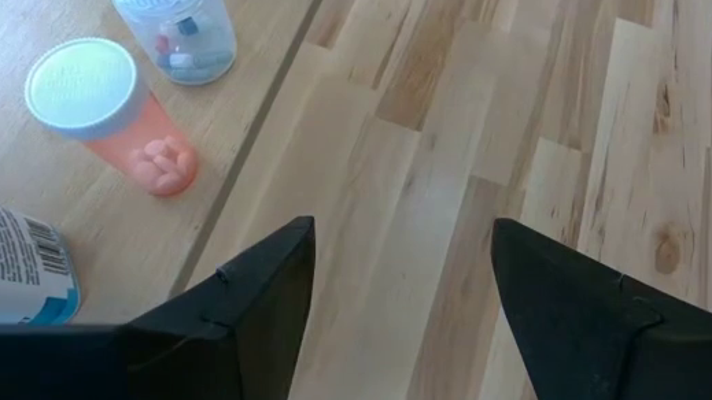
how far away is the pink vial from the camera in this shot
Give it in centimetres.
Approximately 11.1 cm.
Is moving up or moving down in the wrist cam view what aims the gripper at the pink vial?
Up.
Where does the pink vial sit laterally compared with the fingertips? Give it in centimetres.
Left 8.1 cm.
You're trying to reach the white bottle at (x=2, y=269). Move left or right?
Left.
Estimate the camera's range to the white bottle at (x=2, y=269). Give it in centimetres.
Approximately 11.3 cm.
